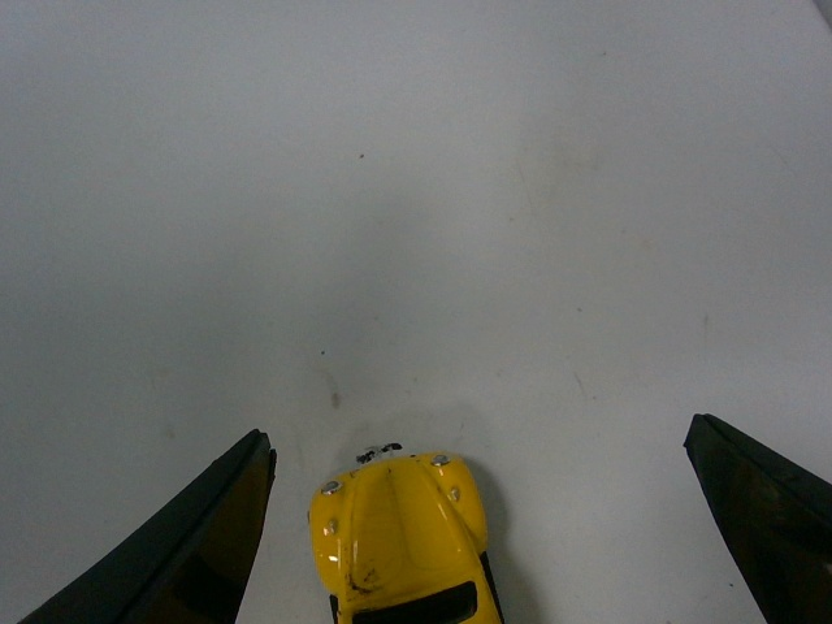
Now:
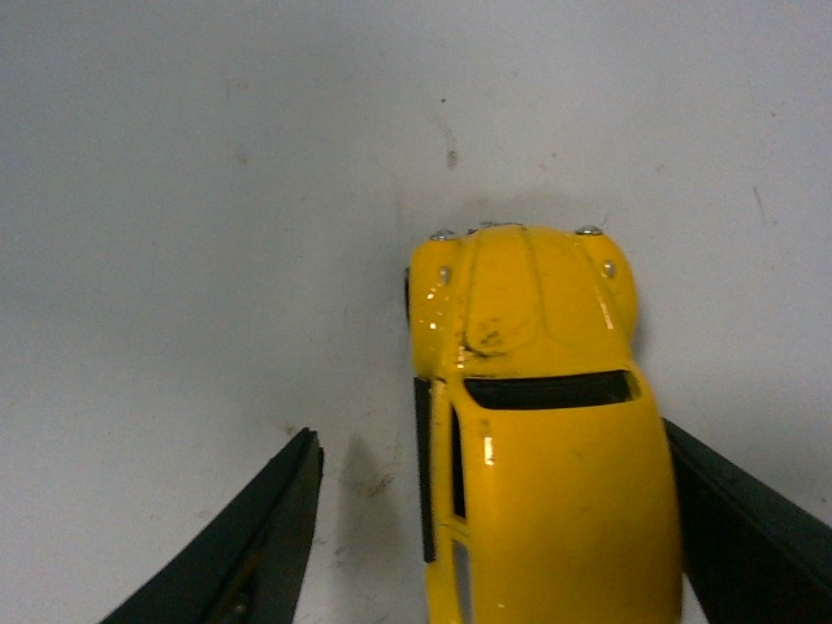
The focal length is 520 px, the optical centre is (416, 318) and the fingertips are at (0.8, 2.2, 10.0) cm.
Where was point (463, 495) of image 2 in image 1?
out of view
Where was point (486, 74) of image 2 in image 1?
[354, 324]
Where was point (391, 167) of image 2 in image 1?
[289, 416]
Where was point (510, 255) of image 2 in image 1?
[378, 501]
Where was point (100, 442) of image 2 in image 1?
out of view
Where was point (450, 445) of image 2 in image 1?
out of view
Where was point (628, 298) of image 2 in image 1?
[474, 511]
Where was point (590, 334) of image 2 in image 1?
[443, 556]
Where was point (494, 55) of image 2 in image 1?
[358, 307]
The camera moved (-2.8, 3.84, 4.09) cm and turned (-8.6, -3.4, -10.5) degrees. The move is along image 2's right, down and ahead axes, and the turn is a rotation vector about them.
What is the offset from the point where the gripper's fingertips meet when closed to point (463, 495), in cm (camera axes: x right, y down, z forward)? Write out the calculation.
In image 1: out of view, so can't triangulate
Depth by eye ≈ 8.8 cm
Right of the camera = (x - centre x) × depth / focal length = (463 - 416) × 8.8 / 520 = 0.8 cm
Down from the camera = (y - centre y) × depth / focal length = (495 - 318) × 8.8 / 520 = 3.0 cm
From the fingertips = (right, down, depth) - fingertips = (0.8, 3.0, 8.8) - (0.8, 2.2, 10.0) = (0.0, 0.8, -1.2) cm
Between the fingers? yes
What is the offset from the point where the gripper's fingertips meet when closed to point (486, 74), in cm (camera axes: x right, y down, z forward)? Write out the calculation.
In image 1: (354, 324)
Lens distortion: small
Without the rotation = (354, 324) rotated by (8.6, 3.4, 10.5) degrees = (392, 237)
Shift in y = 237 - 74 = 163 px
Pixels from centre = 237 - 318 = -81 px
Depth = (focal length × move down - pixels from centre × move ahead) / shift = (520 × 3.84 - (-81) × 4.09) / 163 = (1996.8 - (-331.29)) / 163 = 2328.09 / 163 = 14.3 cm
Right of the camera = (x - centre x) × depth / focal length = (486 - 416) × 14.3 / 520 = 1.9 cm
Down from the camera = (y - centre y) × depth / focal length = (74 - 318) × 14.3 / 520 = -6.7 cm
From the fingertips = (right, down, depth) - fingertips = (1.9, -6.7, 14.3) - (0.8, 2.2, 10.0) = (1.1, -8.9, 4.3) cm
Between the fingers? no
